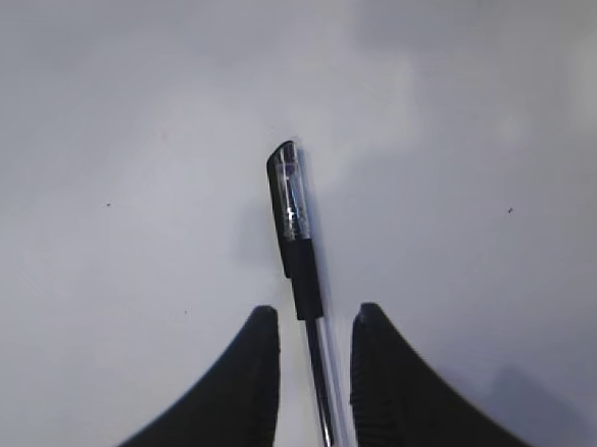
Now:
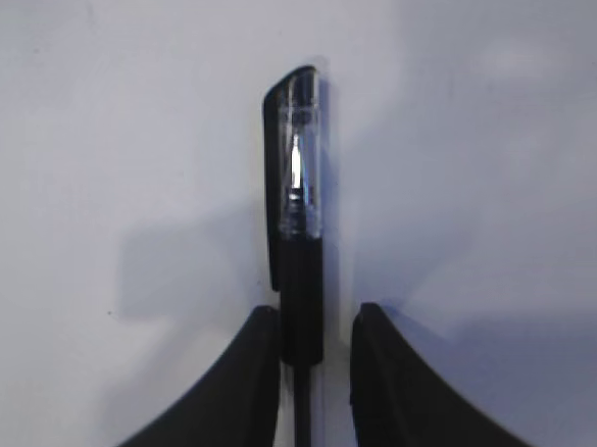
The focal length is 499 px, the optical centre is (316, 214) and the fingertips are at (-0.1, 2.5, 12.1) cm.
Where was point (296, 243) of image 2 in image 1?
[296, 242]
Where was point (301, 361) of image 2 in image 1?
[309, 316]
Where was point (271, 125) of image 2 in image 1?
[272, 176]
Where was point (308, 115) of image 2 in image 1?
[292, 167]
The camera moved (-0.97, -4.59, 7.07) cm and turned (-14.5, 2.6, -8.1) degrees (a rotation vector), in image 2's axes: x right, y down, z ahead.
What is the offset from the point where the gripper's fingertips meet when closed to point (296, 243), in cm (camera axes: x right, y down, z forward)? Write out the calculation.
Same point in image 1: (296, 242)
Lens distortion: small
Corrected for the turn = (296, 242) rotated by (14.5, -2.6, 8.1) degrees = (278, 110)
Shift in y = 110 - 243 = -133 px
Pixels from centre = 110 - 214 = -104 px
Depth = (focal length * move down - pixels from centre * move ahead) / shift = (499 * (-4.59) - (-104) * 7.07) / (-133) = (-2290.41 - (-735.28)) / (-133) = -1555.13 / (-133) = 11.7 cm
Right of the camera = (x - centre x) * depth / focal length = (296 - 316) * 11.7 / 499 = -0.5 cm
Down from the camera = (y - centre y) * depth / focal length = (243 - 214) * 11.7 / 499 = 0.7 cm
Offset = (right, down, depth) - fingertips = (-0.5, 0.7, 11.7) - (-0.1, 2.5, 12.1) = (-0.4, -1.8, -0.4) cm
Would the fingertips close on that exact spot? no
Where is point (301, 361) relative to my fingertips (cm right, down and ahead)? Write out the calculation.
Same point in image 1: (309, 316)
Lens distortion: small
Corrected for the turn = (309, 316) rotated by (14.5, -2.6, 8.1) degrees = (281, 185)
Shift in y = 185 - 361 = -176 px
Pixels from centre = 185 - 214 = -29 px
Depth = (focal length * move down - pixels from centre * move ahead) / shift = (499 * (-4.59) - (-29) * 7.07) / (-176) = (-2290.41 - (-205.03)) / (-176) = -2085.38 / (-176) = 11.8 cm
Right of the camera = (x - centre x) * depth / focal length = (301 - 316) * 11.8 / 499 = -0.4 cm
Down from the camera = (y - centre y) * depth / focal length = (361 - 214) * 11.8 / 499 = 3.5 cm
Offset = (right, down, depth) - fingertips = (-0.4, 3.5, 11.8) - (-0.1, 2.5, 12.1) = (-0.3, 1.0, -0.3) cm
Would the fingertips close on that exact spot? yes
